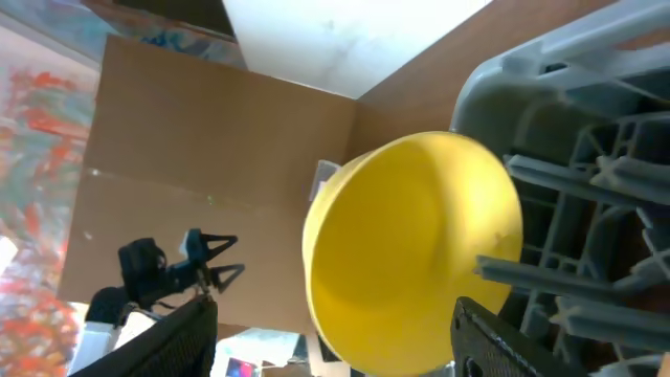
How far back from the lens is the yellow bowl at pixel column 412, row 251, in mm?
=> approx. 202mm
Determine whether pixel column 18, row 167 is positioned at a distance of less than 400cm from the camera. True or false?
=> true
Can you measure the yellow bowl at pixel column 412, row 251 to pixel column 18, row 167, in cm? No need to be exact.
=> approx. 342cm
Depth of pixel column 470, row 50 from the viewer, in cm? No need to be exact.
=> approx. 44cm
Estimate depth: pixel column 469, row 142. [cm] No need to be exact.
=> approx. 16cm
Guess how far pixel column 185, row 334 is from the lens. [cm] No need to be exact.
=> approx. 8cm
